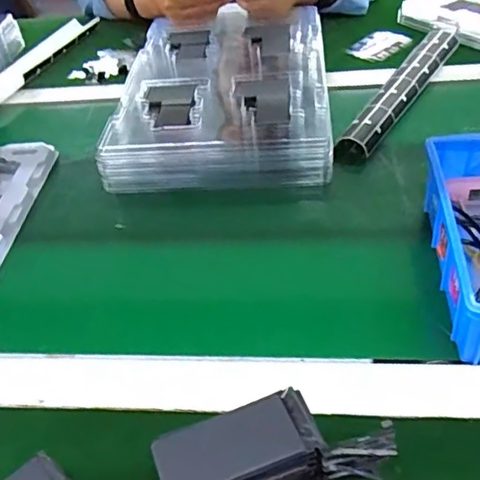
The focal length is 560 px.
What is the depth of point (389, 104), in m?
0.657
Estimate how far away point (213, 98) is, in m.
0.640
